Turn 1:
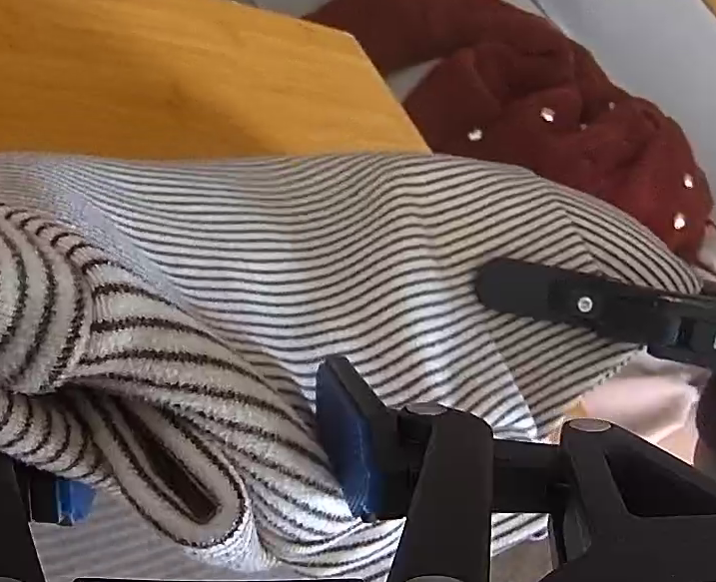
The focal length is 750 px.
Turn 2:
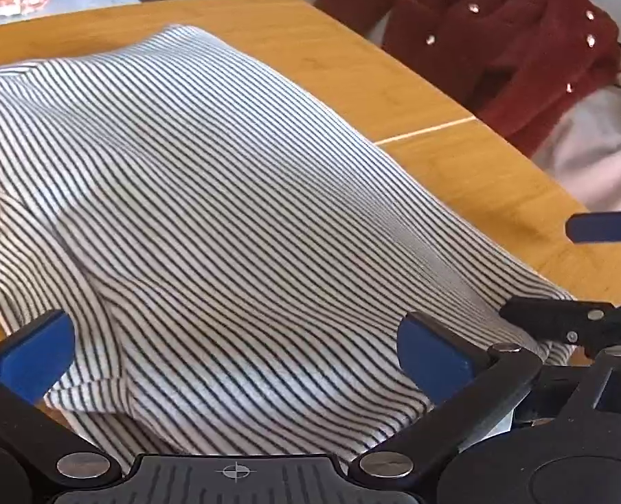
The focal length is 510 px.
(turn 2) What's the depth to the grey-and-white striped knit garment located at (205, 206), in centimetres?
Roughly 21.5 cm

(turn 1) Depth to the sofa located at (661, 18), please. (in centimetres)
Roughly 139.3 cm

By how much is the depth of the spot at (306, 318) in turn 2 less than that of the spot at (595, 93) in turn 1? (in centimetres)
83.4 cm

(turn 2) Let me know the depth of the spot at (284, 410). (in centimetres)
Roughly 16.0 cm

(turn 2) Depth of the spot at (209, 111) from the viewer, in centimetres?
Roughly 25.5 cm

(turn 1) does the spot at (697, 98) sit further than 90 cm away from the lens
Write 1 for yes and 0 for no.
1

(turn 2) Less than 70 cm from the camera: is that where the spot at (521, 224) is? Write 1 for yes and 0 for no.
1

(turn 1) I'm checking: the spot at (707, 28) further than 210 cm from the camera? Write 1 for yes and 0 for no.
0

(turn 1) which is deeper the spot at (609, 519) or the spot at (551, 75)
The spot at (551, 75)

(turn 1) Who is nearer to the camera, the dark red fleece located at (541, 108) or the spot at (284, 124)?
The spot at (284, 124)

